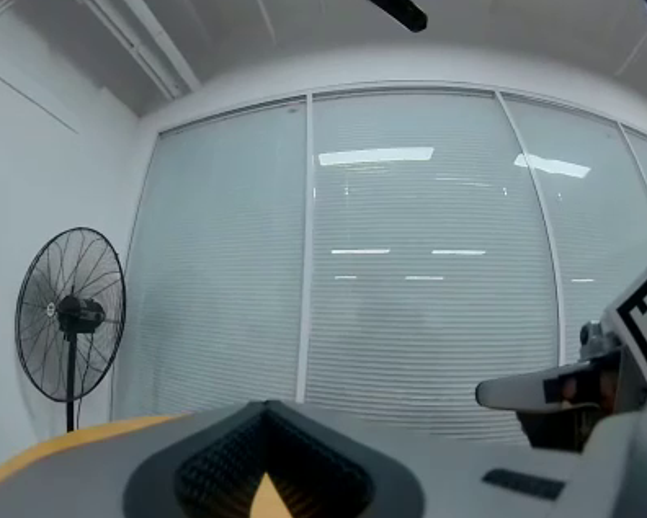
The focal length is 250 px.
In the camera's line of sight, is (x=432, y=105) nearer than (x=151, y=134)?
Yes

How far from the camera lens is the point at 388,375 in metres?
0.878

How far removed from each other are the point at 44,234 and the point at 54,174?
1.166ft

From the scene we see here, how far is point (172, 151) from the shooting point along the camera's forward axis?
4.385ft

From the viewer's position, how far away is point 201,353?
956 mm

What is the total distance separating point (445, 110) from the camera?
1.199 metres

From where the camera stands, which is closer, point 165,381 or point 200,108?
point 165,381

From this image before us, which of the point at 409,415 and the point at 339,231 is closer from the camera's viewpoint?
the point at 409,415

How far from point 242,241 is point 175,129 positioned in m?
1.053

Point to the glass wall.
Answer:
(425, 260)

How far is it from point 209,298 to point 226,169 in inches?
27.72

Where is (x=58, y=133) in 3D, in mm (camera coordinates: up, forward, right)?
(782, 813, -1412)

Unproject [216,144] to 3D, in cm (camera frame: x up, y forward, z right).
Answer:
(68.8, 129.5, -59.4)

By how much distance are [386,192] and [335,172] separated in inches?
9.70

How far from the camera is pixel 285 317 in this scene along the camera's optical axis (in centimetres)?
97.7

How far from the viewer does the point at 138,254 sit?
114.7 cm

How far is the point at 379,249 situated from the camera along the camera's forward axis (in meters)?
1.023

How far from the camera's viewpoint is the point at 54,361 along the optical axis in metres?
0.607
